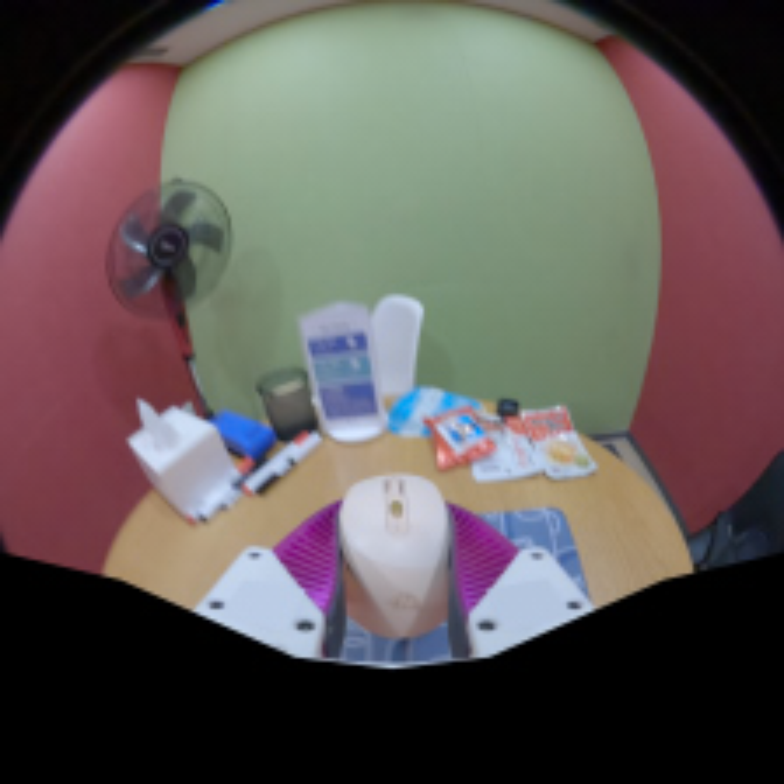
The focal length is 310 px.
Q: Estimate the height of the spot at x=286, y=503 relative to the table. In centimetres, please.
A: Relative to the table, the height of the spot at x=286, y=503 is 0.0 cm.
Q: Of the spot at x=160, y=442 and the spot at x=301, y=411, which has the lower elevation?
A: The one that's lower is the spot at x=301, y=411.
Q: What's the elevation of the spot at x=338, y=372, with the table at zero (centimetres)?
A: Relative to the table, the height of the spot at x=338, y=372 is 11.0 cm.
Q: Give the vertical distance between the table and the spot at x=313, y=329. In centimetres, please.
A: Measured up from the table, the spot at x=313, y=329 is at 17.7 cm.
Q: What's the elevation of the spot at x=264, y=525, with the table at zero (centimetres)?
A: Relative to the table, the height of the spot at x=264, y=525 is 0.0 cm.
